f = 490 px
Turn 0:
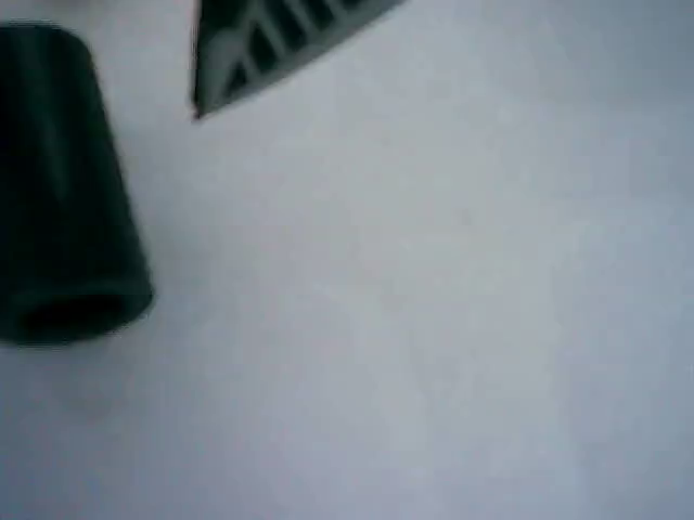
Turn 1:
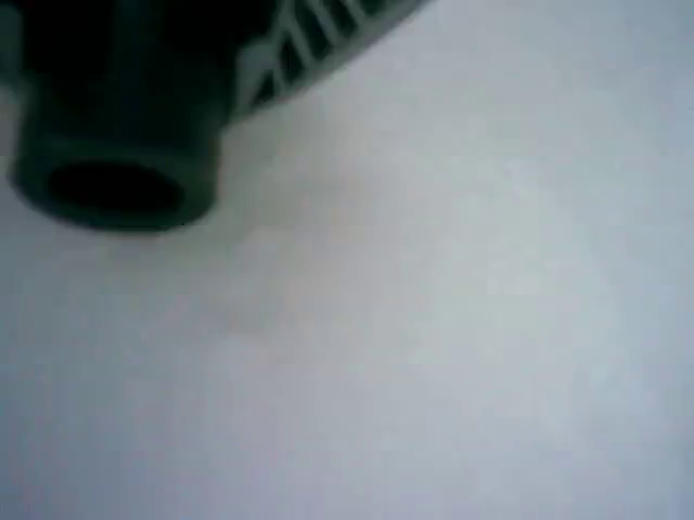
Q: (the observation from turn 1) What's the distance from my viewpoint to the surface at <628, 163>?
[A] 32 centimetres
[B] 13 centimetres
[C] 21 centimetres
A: [B]
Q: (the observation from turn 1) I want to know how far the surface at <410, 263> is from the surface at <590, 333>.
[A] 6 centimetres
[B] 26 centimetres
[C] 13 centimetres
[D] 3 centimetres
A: [A]
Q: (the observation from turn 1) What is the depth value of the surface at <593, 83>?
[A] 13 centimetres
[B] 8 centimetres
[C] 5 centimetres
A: [A]
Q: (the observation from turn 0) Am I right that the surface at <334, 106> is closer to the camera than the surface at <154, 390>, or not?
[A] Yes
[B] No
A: [A]
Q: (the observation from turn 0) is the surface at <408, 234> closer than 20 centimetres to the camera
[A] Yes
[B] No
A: [A]
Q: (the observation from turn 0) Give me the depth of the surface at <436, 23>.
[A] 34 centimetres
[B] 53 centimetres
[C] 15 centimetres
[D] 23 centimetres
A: [C]
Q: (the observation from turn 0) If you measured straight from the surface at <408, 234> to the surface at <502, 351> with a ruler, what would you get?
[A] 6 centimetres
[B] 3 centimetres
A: [A]
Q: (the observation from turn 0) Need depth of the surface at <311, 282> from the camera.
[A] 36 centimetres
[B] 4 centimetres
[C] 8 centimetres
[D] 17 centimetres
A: [D]
